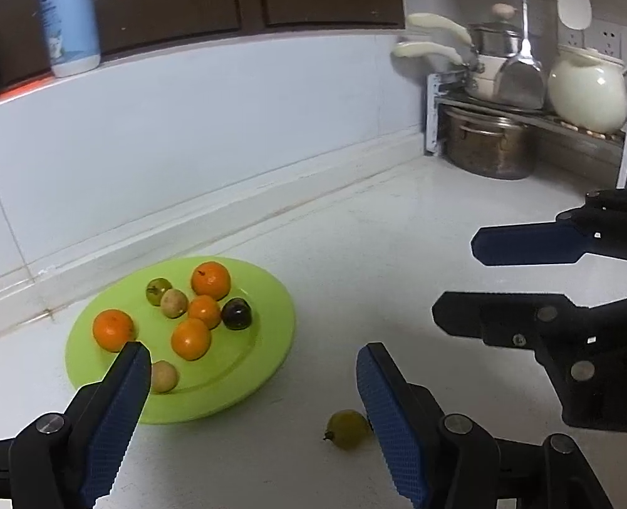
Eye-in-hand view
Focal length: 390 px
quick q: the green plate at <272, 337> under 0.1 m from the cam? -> no
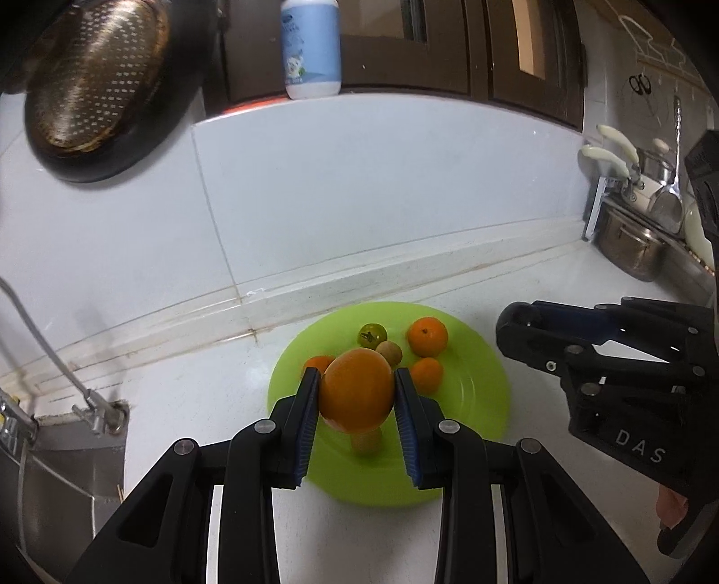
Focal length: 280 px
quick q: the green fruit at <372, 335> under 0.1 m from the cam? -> no
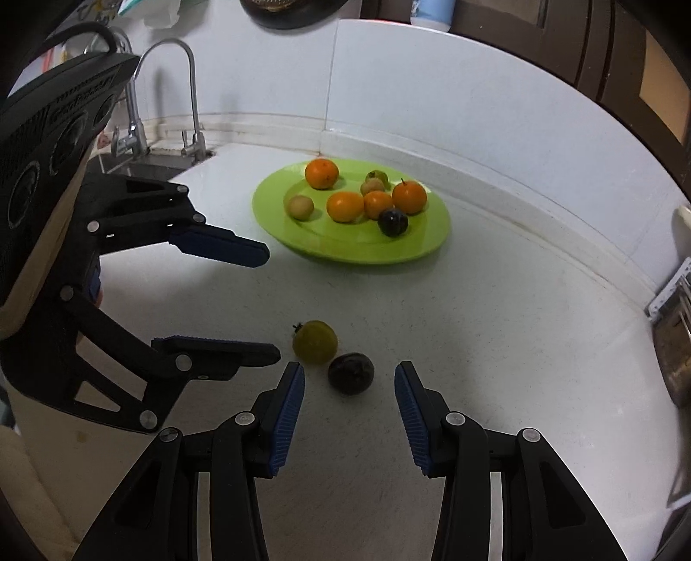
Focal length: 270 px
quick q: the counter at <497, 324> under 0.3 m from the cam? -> yes
